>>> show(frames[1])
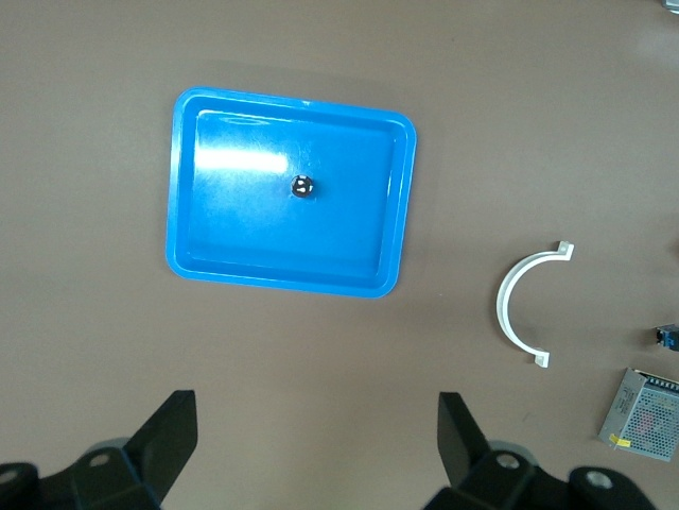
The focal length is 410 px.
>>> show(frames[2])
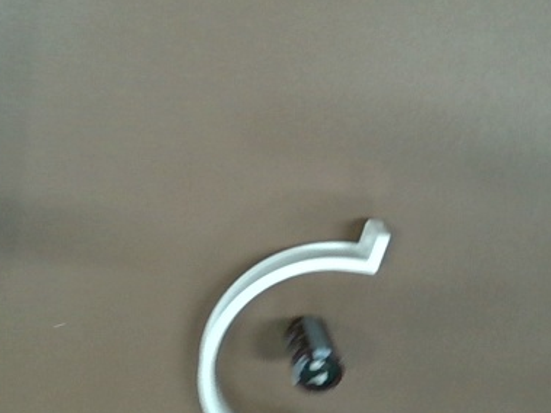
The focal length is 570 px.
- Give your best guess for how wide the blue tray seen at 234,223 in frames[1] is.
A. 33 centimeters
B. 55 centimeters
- A
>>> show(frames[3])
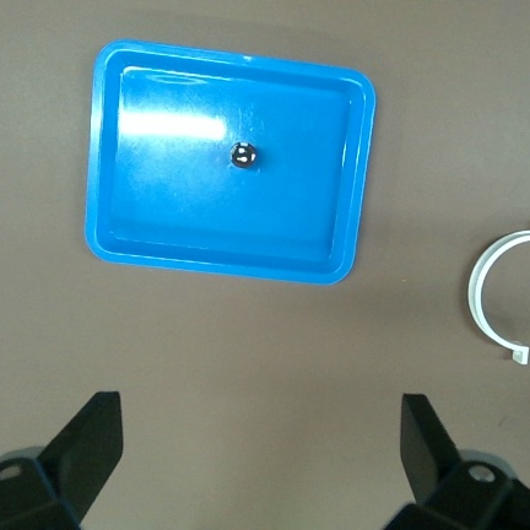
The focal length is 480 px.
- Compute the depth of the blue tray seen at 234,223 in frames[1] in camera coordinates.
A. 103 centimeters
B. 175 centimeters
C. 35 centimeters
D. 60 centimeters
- D
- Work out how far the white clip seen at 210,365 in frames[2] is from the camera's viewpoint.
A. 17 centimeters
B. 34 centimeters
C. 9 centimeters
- B
